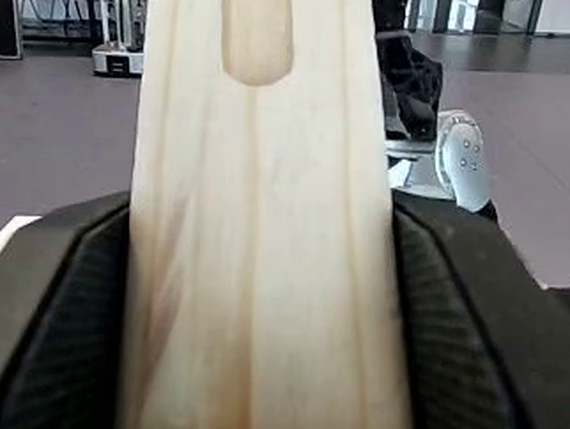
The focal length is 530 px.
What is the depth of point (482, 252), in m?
0.067
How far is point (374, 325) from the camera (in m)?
0.075
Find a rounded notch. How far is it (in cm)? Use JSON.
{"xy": [257, 27], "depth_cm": 8.8}
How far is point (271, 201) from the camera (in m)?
0.080
